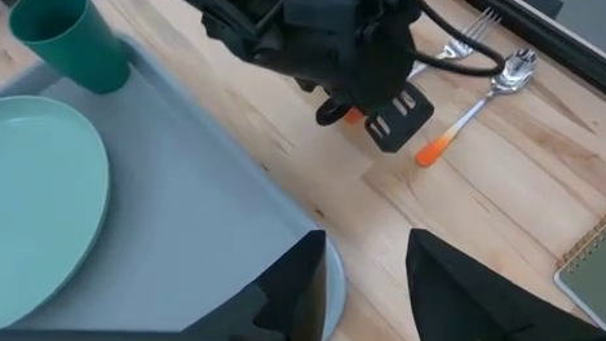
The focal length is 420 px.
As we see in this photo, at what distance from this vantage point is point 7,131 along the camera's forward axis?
48.8cm

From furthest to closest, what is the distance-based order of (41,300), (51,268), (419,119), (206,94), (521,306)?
(206,94) → (51,268) → (41,300) → (419,119) → (521,306)

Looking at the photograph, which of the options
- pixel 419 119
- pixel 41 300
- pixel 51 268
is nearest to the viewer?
pixel 419 119

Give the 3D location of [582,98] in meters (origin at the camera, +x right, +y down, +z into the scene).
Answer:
(0.289, -0.074, 0.414)

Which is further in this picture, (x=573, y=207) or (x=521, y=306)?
(x=573, y=207)

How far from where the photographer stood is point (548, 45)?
1.421 ft

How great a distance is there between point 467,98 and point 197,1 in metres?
0.29

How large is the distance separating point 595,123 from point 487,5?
175 mm

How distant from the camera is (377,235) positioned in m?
0.39

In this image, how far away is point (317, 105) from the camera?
1.497ft

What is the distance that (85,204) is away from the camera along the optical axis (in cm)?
43.4

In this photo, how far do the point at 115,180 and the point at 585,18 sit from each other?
167.0cm

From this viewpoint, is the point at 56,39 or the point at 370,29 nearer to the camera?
the point at 370,29

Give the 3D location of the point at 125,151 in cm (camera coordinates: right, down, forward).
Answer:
(-19.0, -2.0, 46.3)

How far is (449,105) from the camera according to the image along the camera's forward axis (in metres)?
0.43

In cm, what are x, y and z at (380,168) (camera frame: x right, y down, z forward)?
(7.8, -0.2, 41.6)

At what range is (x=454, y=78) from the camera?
446 mm

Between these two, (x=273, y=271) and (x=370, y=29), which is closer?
(x=273, y=271)

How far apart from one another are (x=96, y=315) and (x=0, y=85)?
0.33 m

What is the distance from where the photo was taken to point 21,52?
552 millimetres

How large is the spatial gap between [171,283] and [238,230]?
78 millimetres

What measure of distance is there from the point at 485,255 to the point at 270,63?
0.822 feet

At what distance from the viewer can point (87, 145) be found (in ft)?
1.50
